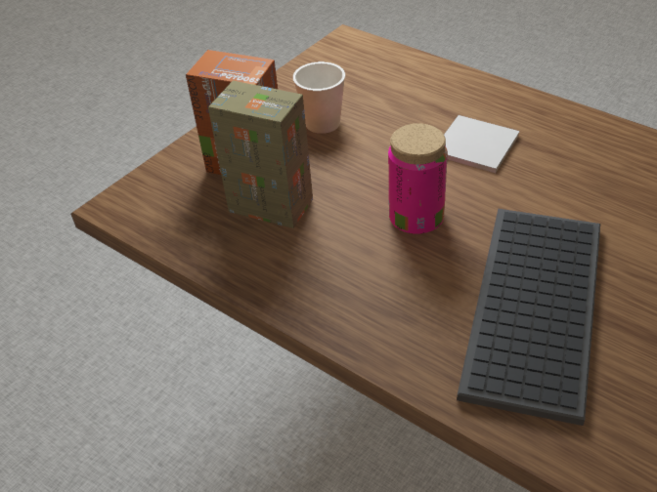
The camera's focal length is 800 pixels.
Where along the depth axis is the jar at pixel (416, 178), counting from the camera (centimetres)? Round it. 95 cm.
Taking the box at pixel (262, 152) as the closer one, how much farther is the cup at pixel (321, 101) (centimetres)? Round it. 17 cm.
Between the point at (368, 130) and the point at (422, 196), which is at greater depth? The point at (368, 130).
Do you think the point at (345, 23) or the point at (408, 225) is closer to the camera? The point at (408, 225).
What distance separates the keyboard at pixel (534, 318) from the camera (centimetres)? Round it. 89 cm.
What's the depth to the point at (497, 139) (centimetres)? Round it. 114 cm.
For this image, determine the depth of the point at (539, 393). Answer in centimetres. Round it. 82 cm.
